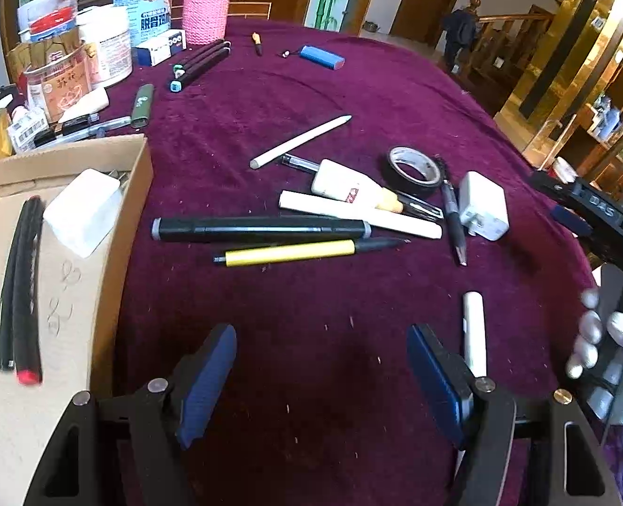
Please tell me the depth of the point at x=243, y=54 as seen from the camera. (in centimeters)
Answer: It's about 36.3 cm away.
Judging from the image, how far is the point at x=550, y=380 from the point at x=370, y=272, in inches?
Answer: ~7.6 in
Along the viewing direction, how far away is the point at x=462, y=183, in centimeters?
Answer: Maybe 25.7 cm.
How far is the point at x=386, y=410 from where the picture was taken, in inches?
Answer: Somewhere near 5.6 in.
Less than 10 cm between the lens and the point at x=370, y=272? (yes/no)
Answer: no
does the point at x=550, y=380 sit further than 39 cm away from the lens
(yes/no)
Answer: no
